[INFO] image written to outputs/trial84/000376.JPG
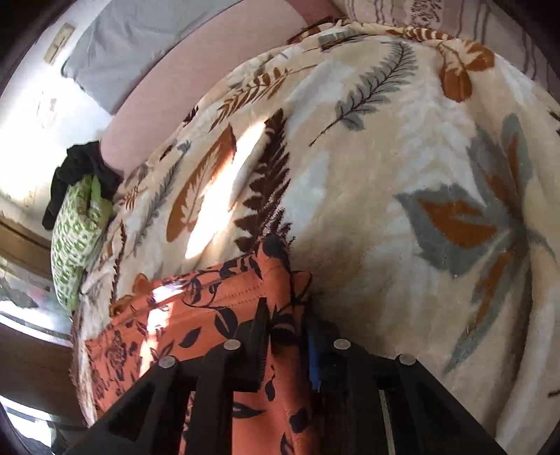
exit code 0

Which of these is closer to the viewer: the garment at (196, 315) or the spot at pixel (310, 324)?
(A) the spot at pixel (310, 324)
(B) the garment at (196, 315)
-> A
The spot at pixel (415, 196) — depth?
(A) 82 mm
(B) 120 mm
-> B
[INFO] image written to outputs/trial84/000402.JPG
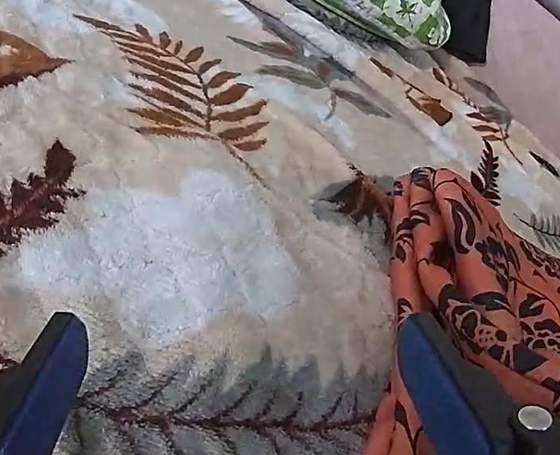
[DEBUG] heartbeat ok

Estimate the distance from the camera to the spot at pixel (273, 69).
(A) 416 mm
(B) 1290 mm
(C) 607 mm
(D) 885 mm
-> A
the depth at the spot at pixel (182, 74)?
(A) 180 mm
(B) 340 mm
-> B
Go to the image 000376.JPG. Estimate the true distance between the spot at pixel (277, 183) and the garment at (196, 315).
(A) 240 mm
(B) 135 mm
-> B
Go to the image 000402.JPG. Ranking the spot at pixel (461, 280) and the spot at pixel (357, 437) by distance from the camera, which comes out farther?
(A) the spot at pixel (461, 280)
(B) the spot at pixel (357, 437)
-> A
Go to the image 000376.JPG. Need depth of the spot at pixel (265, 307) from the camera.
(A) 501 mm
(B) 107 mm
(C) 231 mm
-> B
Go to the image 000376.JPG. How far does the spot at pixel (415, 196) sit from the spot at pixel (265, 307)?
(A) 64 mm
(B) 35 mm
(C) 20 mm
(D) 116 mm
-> D
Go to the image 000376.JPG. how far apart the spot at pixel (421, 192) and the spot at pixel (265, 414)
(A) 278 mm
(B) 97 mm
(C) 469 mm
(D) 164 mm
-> D
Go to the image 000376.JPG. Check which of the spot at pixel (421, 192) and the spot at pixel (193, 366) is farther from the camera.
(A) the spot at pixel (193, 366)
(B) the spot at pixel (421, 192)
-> B
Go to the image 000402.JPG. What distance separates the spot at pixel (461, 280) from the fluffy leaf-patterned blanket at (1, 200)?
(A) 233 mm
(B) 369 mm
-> A
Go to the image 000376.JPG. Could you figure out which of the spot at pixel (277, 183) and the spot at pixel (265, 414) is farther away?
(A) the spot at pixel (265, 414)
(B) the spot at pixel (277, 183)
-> B
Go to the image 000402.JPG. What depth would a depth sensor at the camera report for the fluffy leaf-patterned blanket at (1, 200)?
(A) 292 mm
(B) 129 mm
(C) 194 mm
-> C
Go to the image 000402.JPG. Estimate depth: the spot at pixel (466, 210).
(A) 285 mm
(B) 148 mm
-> A
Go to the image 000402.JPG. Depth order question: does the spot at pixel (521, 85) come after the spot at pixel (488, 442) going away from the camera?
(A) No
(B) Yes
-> B
